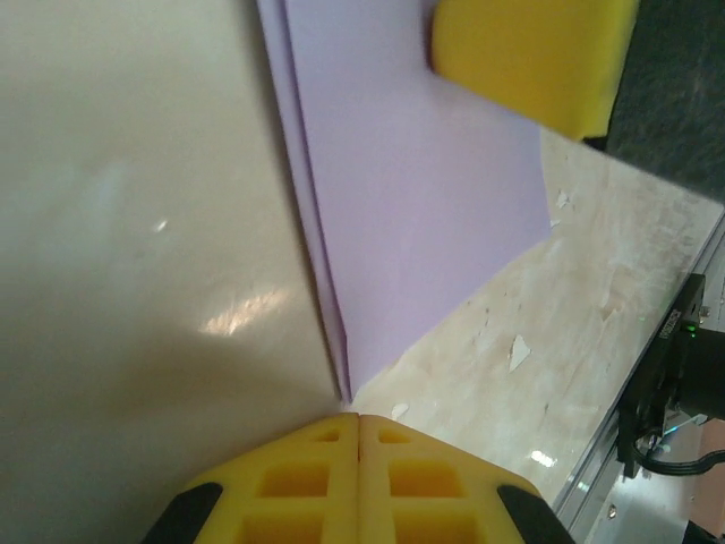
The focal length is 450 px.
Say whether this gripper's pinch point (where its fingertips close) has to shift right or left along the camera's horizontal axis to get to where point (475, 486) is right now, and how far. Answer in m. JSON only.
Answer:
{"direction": "right", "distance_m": 0.017}

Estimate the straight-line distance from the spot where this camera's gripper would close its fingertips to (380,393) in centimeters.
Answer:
1.2

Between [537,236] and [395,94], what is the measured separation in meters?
0.083

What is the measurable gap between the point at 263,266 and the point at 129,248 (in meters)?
0.022

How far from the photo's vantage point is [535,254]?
0.151 metres

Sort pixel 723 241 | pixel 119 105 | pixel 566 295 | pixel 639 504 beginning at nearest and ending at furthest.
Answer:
pixel 119 105
pixel 566 295
pixel 639 504
pixel 723 241

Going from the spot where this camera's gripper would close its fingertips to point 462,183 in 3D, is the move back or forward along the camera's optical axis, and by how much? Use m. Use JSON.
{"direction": "forward", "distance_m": 0.019}

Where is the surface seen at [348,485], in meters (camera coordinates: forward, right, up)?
(0.064, -0.001, -0.030)

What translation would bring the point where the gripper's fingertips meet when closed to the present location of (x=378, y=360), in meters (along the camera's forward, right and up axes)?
(0.007, 0.005, 0.015)

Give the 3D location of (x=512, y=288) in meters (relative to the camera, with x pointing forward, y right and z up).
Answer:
(0.143, 0.051, -0.004)

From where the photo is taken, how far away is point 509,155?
0.418ft

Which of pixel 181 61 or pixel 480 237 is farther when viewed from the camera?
pixel 480 237

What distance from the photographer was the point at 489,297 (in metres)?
0.133

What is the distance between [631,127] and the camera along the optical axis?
0.074 m

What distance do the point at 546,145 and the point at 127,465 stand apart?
14.3cm

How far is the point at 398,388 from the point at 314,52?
0.074 m

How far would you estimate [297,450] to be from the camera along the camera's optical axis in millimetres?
75

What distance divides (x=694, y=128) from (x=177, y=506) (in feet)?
0.322

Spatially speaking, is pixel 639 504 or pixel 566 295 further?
pixel 639 504

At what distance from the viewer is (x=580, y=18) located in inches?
2.76

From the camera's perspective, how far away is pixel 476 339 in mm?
131

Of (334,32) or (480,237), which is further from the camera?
(480,237)

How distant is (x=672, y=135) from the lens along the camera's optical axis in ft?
0.242

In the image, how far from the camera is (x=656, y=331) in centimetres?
32.3

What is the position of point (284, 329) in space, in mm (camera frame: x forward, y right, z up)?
(80, -13, -10)

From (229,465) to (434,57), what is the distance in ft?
0.288

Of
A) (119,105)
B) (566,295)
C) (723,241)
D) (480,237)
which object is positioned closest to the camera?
(119,105)
